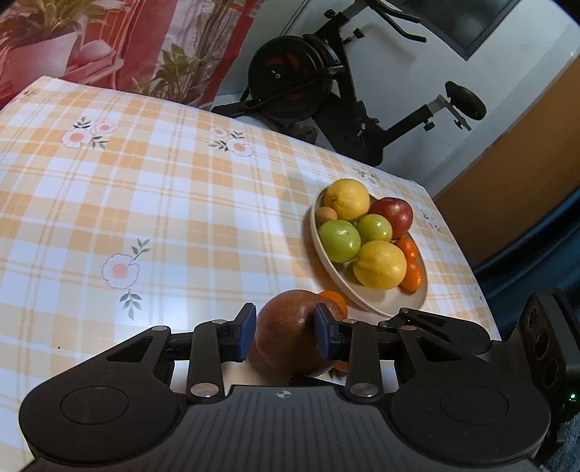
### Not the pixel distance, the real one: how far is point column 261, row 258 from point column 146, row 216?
115 mm

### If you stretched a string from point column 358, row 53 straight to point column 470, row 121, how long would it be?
692 mm

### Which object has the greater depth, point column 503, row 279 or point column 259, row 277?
point column 503, row 279

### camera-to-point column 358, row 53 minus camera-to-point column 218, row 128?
806 mm

